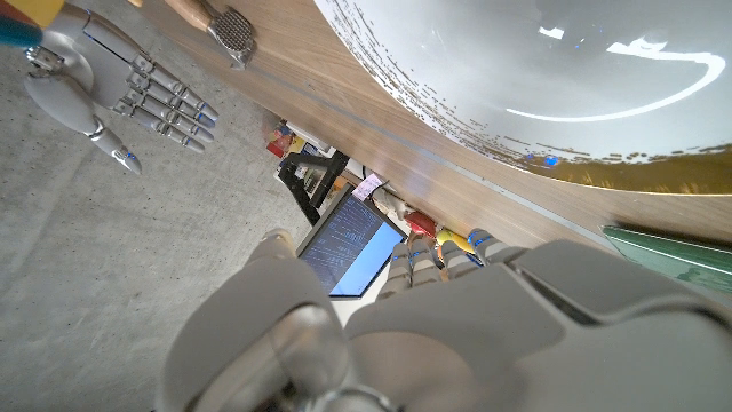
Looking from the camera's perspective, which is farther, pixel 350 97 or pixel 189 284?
pixel 189 284

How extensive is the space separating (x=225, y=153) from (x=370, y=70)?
1030mm

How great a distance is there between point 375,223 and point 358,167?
0.196 m

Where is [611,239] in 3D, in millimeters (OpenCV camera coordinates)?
(208, 16, 216)

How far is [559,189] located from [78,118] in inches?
20.43

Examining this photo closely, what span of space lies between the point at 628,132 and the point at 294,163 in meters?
0.839

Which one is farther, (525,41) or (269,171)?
(269,171)

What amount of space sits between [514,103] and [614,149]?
2.33 inches

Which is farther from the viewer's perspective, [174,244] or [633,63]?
[174,244]

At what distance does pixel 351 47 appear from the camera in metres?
0.193

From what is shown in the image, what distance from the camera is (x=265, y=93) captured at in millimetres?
594

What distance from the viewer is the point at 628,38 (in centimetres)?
10.1

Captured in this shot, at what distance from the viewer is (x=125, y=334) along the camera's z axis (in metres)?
1.080

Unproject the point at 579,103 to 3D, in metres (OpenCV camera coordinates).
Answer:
(0.115, -0.057, 0.137)

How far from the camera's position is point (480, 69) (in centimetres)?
15.7

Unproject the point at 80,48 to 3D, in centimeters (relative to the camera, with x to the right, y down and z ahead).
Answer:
(-31.7, -17.3, 28.0)

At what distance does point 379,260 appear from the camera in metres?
1.123

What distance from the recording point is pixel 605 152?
0.487ft

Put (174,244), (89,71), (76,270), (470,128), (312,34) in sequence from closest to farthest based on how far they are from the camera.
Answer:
(470,128) → (312,34) → (89,71) → (76,270) → (174,244)

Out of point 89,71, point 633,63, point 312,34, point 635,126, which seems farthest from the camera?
point 89,71

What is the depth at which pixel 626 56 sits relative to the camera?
0.107 metres

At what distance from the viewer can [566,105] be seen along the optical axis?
0.143m

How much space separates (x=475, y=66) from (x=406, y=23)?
0.164ft
